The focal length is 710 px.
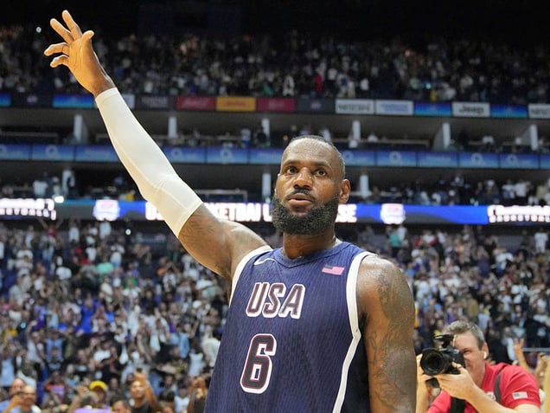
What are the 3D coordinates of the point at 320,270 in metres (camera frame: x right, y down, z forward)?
(0.15, 0.21, 2.28)

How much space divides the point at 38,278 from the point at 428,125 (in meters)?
18.1

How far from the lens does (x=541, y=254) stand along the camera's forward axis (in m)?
22.7

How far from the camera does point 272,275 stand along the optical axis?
235 centimetres

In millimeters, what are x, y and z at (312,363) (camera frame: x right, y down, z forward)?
(112, 465, 2097)

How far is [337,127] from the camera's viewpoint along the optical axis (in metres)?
30.8

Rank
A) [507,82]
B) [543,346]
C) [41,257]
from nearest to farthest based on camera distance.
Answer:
[543,346]
[41,257]
[507,82]

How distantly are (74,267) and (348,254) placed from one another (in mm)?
19471

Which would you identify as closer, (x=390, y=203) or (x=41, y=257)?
(x=41, y=257)

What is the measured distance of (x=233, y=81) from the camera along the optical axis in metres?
29.7

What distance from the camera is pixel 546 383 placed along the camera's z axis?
4316 millimetres

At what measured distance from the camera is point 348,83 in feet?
98.1

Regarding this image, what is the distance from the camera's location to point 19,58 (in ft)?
99.5

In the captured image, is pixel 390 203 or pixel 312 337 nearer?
pixel 312 337

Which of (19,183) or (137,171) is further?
(19,183)

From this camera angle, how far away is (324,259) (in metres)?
2.34

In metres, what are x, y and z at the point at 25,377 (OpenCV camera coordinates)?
(-4.91, 3.38, 14.16)

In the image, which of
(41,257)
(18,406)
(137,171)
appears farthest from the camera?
(41,257)

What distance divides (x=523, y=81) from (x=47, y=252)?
21290 mm

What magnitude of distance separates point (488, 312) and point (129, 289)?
9315 mm

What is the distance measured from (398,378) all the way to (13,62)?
101 ft

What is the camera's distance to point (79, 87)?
2915cm

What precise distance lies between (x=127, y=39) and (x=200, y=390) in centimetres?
2697
